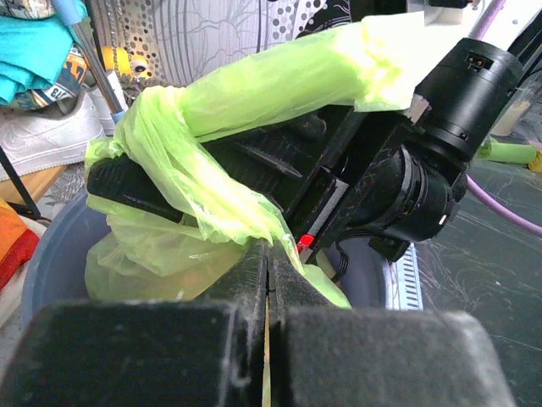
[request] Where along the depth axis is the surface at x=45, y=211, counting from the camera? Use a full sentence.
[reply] Seen from the camera, the surface at x=45, y=211 lies at a depth of 21.9 inches.
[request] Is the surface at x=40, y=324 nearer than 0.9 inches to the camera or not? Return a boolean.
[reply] false
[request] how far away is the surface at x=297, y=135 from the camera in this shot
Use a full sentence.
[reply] The picture puts the surface at x=297, y=135 at a depth of 5.7 inches.
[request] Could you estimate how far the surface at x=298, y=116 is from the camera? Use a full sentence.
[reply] The depth of the surface at x=298, y=116 is 5.4 inches.
